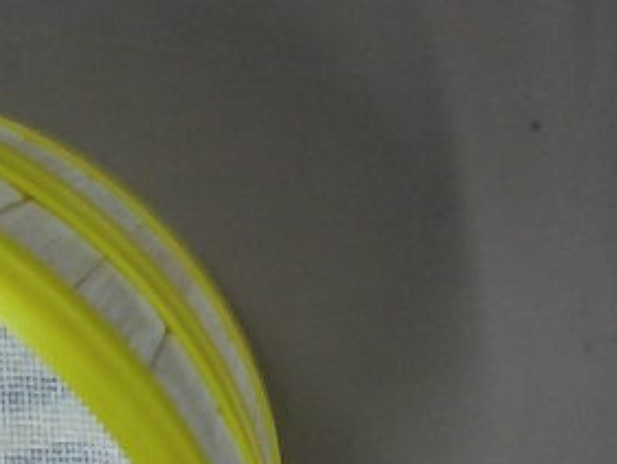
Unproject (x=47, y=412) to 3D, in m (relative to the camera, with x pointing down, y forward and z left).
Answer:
(0.032, 0.176, 0.046)

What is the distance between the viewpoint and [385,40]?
25.8cm

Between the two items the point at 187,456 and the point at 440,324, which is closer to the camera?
the point at 187,456

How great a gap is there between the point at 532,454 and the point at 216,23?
5.49 inches

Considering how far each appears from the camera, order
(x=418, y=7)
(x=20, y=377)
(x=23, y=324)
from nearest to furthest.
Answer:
(x=23, y=324) < (x=20, y=377) < (x=418, y=7)

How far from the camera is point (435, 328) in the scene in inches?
10.52

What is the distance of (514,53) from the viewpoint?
0.260m

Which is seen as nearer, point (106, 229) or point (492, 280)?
point (106, 229)

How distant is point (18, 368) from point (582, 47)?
162mm

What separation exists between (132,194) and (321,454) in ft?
0.279

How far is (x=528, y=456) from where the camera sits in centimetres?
27.2

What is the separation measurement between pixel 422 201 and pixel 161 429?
0.135m

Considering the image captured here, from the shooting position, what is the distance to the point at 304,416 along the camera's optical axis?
268 mm

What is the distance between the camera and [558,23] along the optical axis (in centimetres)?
26.0

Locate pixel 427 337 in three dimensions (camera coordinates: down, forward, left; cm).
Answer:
(2.8, 26.7, -3.1)

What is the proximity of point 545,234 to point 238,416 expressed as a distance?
0.109 m

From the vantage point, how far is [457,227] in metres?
0.264

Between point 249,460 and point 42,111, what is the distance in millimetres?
120

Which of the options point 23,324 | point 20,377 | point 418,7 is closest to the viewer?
point 23,324

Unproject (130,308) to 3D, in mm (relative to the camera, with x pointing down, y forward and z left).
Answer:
(13, 168, 30)

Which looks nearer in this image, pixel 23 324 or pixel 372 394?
pixel 23 324

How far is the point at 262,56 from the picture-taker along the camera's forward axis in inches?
10.13

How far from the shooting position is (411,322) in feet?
0.875
